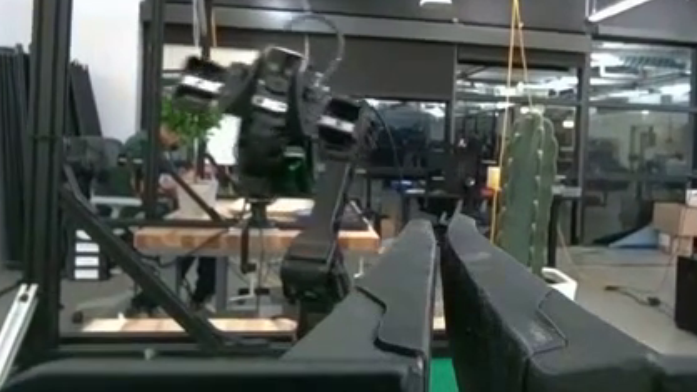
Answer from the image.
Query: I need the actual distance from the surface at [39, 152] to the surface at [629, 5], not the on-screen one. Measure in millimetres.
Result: About 5516 mm
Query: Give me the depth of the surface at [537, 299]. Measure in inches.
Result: About 2.8 in
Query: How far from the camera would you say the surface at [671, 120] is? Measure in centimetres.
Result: About 516.5 cm
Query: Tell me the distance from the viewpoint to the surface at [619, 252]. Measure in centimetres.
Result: About 532.4 cm
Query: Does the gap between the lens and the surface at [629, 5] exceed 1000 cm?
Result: Nope
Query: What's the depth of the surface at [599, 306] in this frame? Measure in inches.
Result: About 151.2 in
